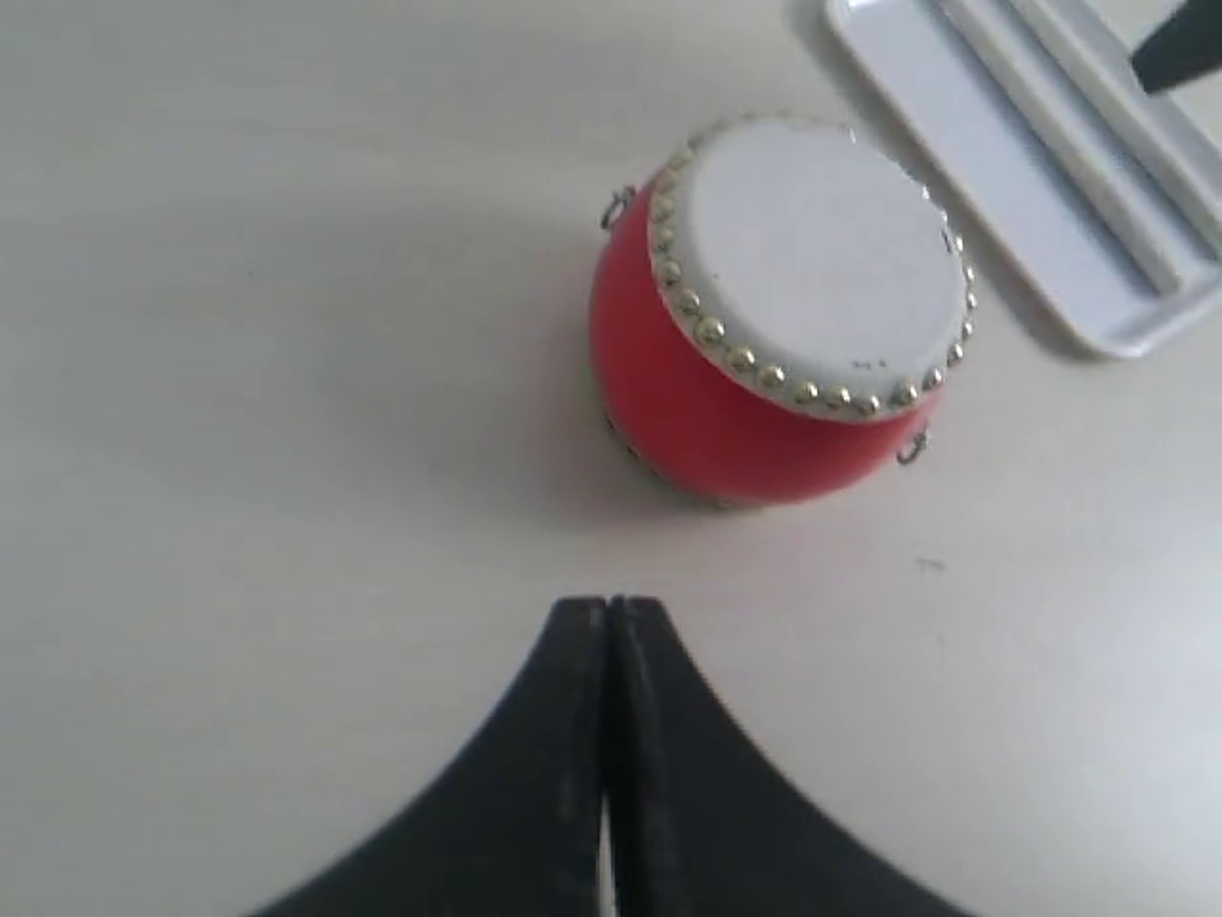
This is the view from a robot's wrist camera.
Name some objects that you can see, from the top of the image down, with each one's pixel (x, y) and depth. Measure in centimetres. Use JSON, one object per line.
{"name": "white stick", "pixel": [1037, 88], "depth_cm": 54.8}
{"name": "white stick", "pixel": [1156, 132], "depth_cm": 55.8}
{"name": "white tray", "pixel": [1100, 193], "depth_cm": 53.2}
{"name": "red drum", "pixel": [781, 310], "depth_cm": 30.6}

